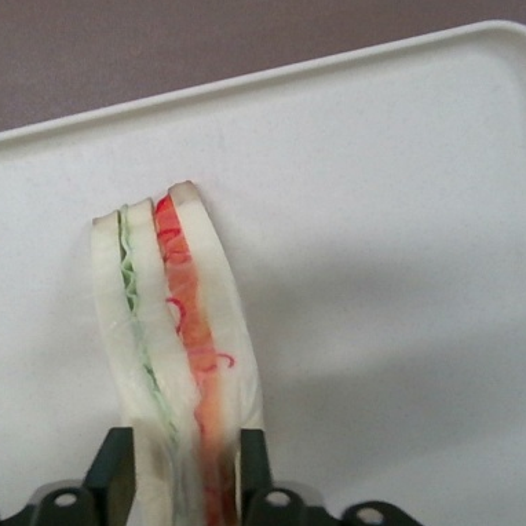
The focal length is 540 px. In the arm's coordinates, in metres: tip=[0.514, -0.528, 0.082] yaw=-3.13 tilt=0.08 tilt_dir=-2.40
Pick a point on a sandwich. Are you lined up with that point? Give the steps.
Sandwich: at (178, 346)
Where the gripper would land: (188, 449)
Gap right in the image ~ -0.004 m
Gap up in the image ~ 0.029 m
Image right, in the arm's axes = (cos(yaw), sin(yaw)) = (cos(-3.13), sin(-3.13)) = (-1.000, -0.012)
Image up, in the arm's axes = (-sin(yaw), cos(yaw)) = (0.012, -1.000)
Move = gap right * image right + gap up * image up = -0.004 * (-1.000, -0.012) + 0.029 * (0.012, -1.000) = (0.004, -0.029) m
New position = tip + move = (0.514, -0.528) + (0.004, -0.029) = (0.518, -0.557) m
Length of the move = sqrt(0.004**2 + (-0.029)**2) = 0.029 m
Lined up (within 0.02 m)? 0.029 >= 0.02, so no
